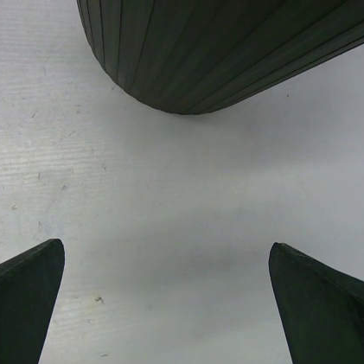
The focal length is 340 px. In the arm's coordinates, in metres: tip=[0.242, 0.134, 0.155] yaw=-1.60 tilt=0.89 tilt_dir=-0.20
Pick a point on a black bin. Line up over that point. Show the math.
Black bin: pixel (244, 44)
Where the gripper would land: (132, 227)
Gap right in the image ≈ 0.030 m
Gap up in the image ≈ 0.088 m
Image right, in the arm's axes = (cos(yaw), sin(yaw)) = (cos(-1.60), sin(-1.60)) = (-0.029, -1.000)
Image up, in the arm's axes = (-sin(yaw), cos(yaw)) = (1.000, -0.029)
Move = gap right · image right + gap up · image up = 0.030 · (-0.029, -1.000) + 0.088 · (1.000, -0.029) = (0.087, -0.033) m
Goal = tip + move = (0.242, 0.134) + (0.087, -0.033) = (0.329, 0.101) m
Length of the move = √(0.087² + (-0.033)²) = 0.093 m
Lined up before the move (within 0.02 m)? 0.093 ≥ 0.02, so no
